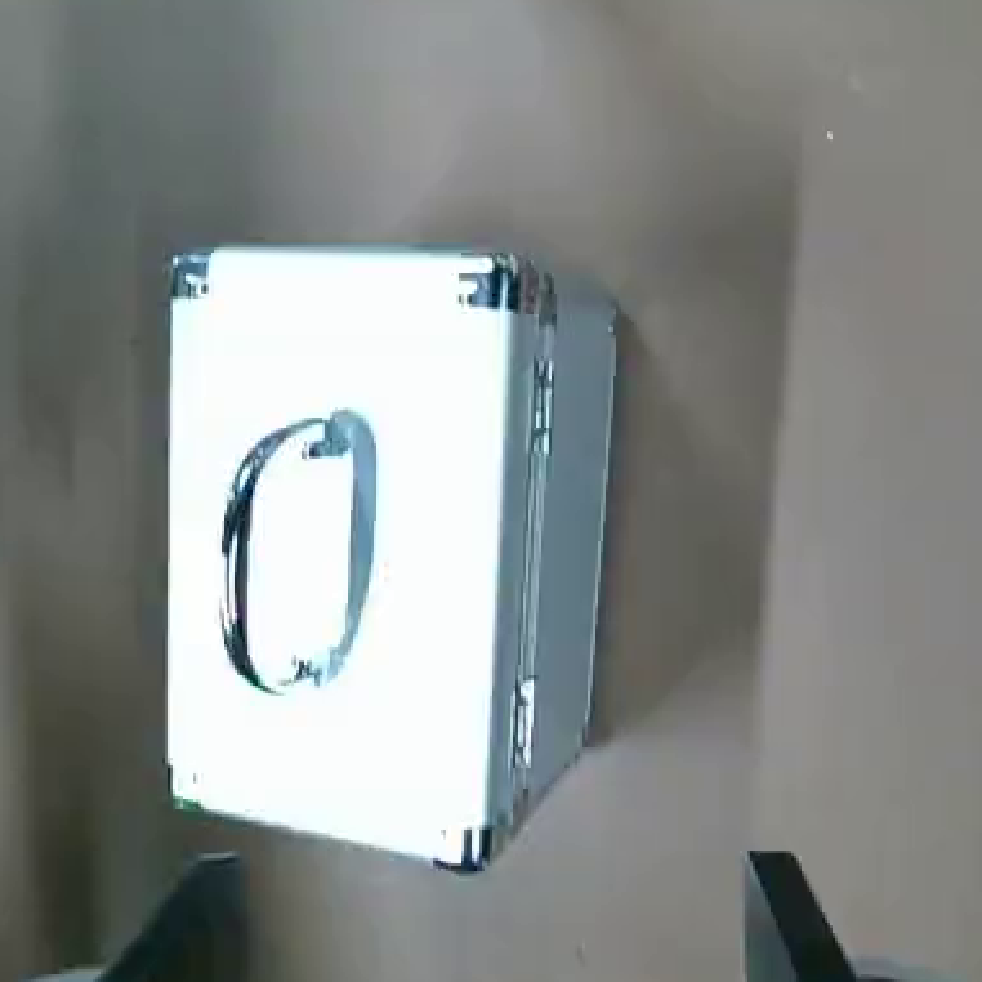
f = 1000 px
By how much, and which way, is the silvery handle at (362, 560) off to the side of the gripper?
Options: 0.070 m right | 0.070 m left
0.070 m left
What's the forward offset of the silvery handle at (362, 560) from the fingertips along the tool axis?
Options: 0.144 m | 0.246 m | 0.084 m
0.246 m
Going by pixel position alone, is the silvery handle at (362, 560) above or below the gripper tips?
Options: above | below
above
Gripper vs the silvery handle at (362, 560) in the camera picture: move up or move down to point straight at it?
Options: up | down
up
